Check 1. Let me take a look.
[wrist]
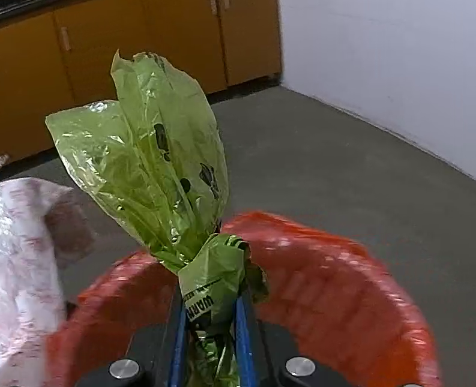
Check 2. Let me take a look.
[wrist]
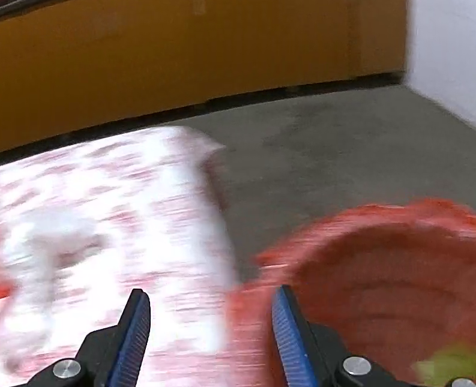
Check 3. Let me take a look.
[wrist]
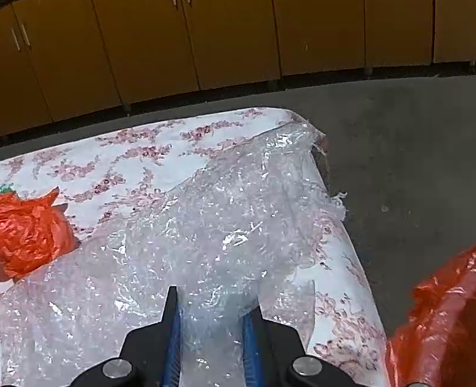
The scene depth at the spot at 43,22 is 53.1 inches.
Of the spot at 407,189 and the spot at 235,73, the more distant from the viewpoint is the spot at 235,73.
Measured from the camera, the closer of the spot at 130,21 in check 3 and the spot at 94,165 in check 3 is the spot at 94,165 in check 3.
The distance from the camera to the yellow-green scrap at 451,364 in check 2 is 11.8 inches.
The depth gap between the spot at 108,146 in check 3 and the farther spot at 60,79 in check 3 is 43.4 inches.
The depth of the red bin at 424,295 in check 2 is 13.3 inches.
